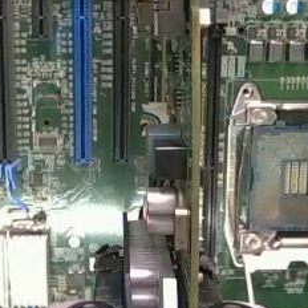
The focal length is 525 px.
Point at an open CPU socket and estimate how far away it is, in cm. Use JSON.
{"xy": [296, 169], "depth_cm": 28.4}
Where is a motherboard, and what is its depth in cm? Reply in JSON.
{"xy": [35, 223], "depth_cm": 28.5}
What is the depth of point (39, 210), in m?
0.285
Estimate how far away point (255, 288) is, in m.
0.293
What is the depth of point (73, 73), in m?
0.272
